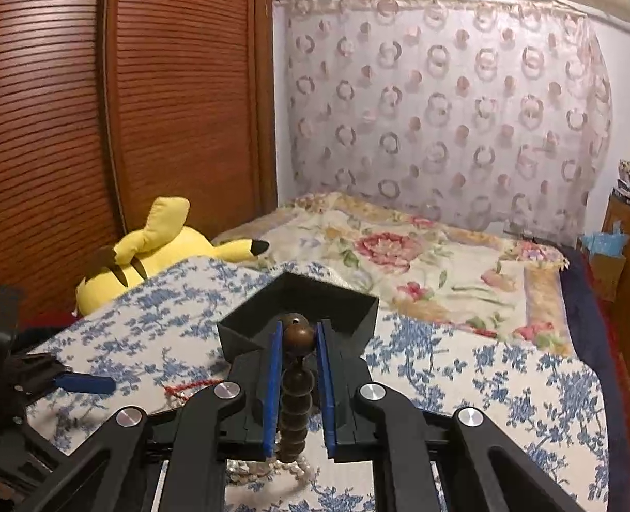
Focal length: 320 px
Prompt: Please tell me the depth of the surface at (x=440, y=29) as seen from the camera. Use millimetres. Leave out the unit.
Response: 1542

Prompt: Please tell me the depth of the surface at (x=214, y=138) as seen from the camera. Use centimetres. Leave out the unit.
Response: 117.2

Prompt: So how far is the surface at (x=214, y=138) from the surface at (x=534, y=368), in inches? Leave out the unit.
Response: 49.4

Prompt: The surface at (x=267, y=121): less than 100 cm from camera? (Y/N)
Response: N

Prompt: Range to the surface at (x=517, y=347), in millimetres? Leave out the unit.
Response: 331

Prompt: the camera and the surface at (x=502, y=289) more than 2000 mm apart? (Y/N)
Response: N

